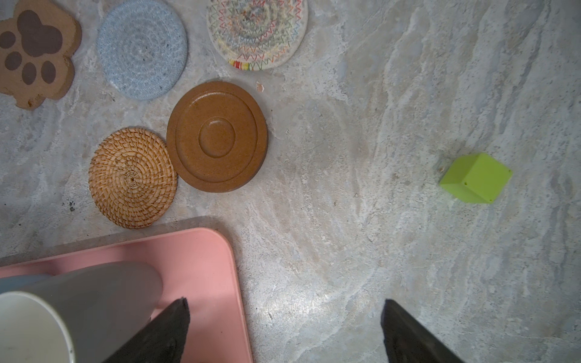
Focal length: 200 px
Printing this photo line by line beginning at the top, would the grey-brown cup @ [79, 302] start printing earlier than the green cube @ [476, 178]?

No

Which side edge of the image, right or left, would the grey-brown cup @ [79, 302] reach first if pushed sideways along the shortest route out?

Left

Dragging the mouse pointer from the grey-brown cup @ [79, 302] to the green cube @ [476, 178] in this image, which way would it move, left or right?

Right

